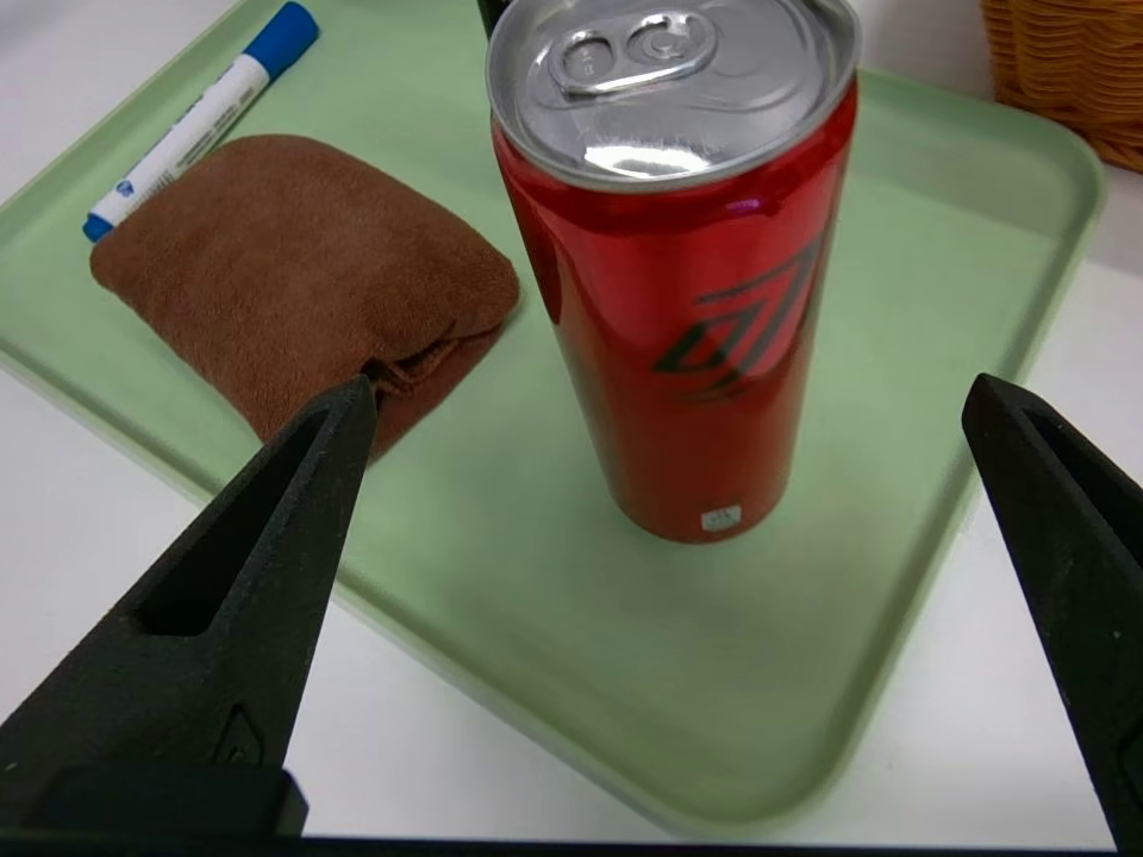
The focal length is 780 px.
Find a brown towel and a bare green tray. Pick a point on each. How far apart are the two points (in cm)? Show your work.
Brown towel: at (305, 277), depth ≈ 23.2 cm
Bare green tray: at (686, 662), depth ≈ 21.6 cm
Offset in the image plane ≈ 15.8 cm
Depth offset = 23.2 - 21.6 = 1.6 cm
Distance = √(offset in the image plane² + depth offset²) = √(15.8² + 1.6²) = 15.9 cm
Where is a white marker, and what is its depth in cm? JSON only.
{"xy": [162, 156], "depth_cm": 31.8}
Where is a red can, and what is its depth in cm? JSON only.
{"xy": [675, 105], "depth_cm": 10.7}
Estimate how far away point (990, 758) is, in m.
0.197
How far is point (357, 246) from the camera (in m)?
0.237
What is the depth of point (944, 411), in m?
0.243
